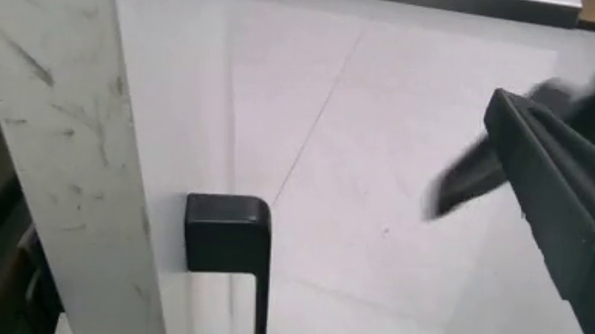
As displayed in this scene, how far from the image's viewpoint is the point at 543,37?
62.11 inches

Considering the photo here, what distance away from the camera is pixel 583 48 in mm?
1536

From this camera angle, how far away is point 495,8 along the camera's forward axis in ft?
5.368

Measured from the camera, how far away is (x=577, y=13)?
160.7cm
